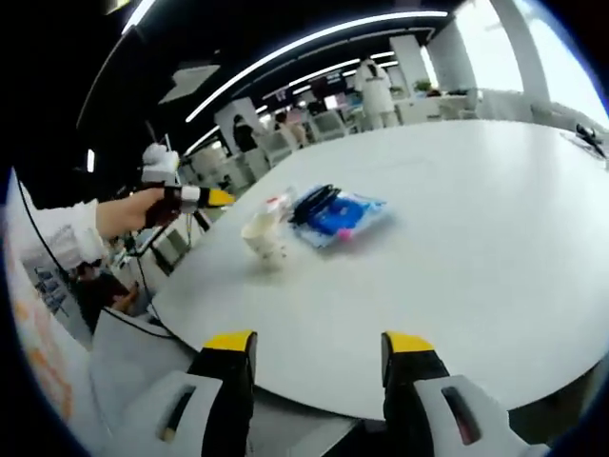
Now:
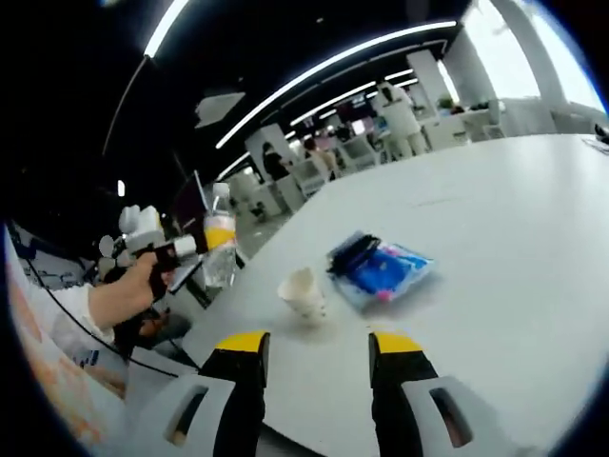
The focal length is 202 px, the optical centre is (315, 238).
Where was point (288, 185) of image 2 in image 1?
[256, 157]
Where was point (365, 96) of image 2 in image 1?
[341, 74]
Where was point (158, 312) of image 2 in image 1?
[127, 288]
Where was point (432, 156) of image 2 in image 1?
[402, 128]
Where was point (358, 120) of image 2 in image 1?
[331, 95]
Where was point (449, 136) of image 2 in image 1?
[423, 117]
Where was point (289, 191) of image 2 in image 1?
[257, 164]
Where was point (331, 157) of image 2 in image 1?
[301, 131]
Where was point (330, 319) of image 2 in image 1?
[291, 261]
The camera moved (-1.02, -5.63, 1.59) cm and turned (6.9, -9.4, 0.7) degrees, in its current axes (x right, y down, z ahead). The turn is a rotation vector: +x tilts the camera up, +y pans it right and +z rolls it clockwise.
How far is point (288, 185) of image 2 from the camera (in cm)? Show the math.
Same point in image 1: (256, 157)
Lens distortion: too large to triangulate
Depth ≈ 364.4 cm
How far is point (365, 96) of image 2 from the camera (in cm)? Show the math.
Same point in image 1: (341, 74)
Lens distortion: too large to triangulate
Depth ≈ 264.5 cm
